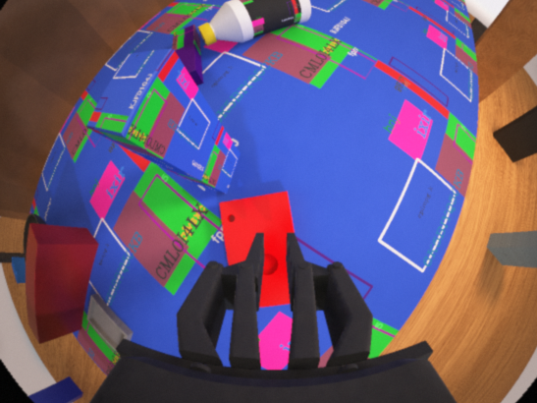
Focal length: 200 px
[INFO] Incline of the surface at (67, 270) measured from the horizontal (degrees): 90
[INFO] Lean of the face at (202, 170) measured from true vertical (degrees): 0
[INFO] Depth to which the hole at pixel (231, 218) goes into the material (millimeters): 5
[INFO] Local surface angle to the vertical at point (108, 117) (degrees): 90
